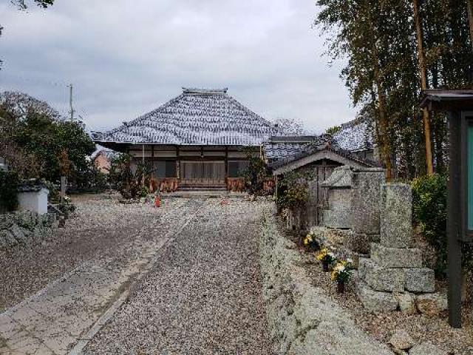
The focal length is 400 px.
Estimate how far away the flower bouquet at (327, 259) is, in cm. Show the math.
Endpoints: (320, 249), (330, 269)
True size ~ 30.6 cm
Apparent size = sqrt((330 - 320)**2 + (269 - 249)**2) = 22 px
Distance from the camera = focal length * true size / apparent size = 400 * 30.6 / 22 = 556.4 cm
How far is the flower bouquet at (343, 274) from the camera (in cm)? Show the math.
Endpoints: (349, 260), (337, 291)
True size ~ 38.0 cm
Apparent size = sqrt((349 - 337)**2 + (291 - 260)**2) = 33 px
Distance from the camera = focal length * true size / apparent size = 400 * 38.0 / 33 = 460.6 cm
